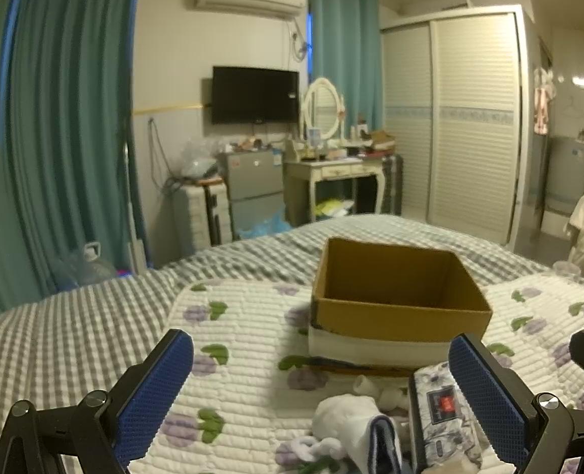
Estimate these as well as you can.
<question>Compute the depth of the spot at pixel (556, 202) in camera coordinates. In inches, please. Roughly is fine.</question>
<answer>about 93 inches</answer>
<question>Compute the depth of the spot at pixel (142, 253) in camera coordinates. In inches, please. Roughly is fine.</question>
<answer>about 76 inches</answer>
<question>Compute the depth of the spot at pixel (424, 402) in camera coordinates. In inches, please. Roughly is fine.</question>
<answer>about 9 inches</answer>
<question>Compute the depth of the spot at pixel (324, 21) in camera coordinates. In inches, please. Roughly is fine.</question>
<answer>about 89 inches</answer>
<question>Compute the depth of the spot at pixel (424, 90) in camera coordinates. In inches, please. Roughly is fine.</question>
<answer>about 93 inches</answer>
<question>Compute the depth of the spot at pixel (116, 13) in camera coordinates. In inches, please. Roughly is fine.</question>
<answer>about 58 inches</answer>
